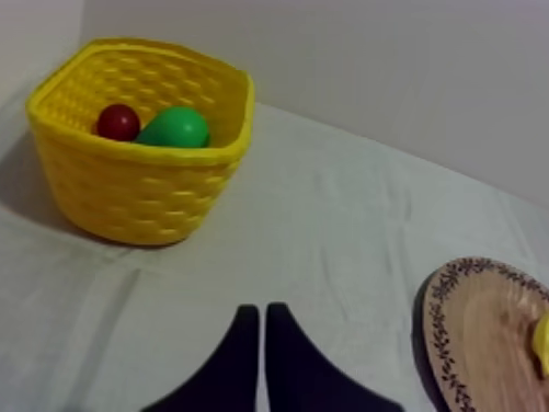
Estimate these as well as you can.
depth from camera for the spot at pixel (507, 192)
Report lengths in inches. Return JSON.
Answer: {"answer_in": 26.3}
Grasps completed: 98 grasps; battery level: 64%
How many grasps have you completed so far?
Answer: 98 grasps
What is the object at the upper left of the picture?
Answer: A yellow basket
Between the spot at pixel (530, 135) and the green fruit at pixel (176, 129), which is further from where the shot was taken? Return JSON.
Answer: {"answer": "spot at pixel (530, 135)"}
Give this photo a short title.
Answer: Yellow basket and patterned plate
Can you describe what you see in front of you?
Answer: I see a pale surface with a yellow basket holding a red and a green object, a plate with a dark leafy rim and something yellow on it at the right, and dark gripper fingers at the bottom.
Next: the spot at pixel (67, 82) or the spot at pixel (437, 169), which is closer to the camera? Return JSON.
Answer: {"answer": "spot at pixel (67, 82)"}
